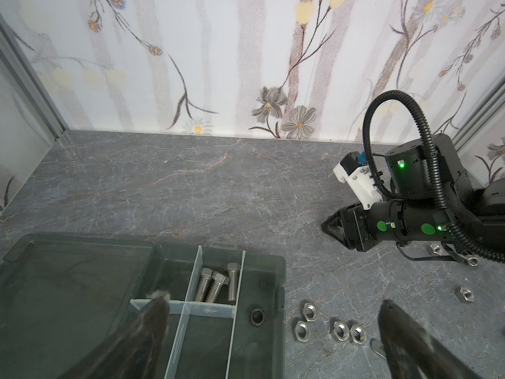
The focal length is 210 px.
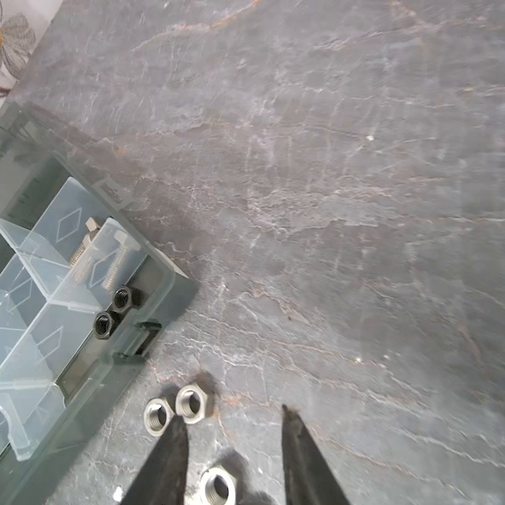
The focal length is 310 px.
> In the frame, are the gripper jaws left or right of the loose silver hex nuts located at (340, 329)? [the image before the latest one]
left
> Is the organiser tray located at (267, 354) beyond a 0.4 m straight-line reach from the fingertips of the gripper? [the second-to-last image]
nope
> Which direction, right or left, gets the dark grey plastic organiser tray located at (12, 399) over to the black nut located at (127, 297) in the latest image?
right
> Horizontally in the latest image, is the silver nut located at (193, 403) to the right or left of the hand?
left
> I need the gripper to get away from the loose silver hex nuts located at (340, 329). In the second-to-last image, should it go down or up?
up
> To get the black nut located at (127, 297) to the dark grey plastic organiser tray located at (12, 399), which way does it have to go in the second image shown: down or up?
down
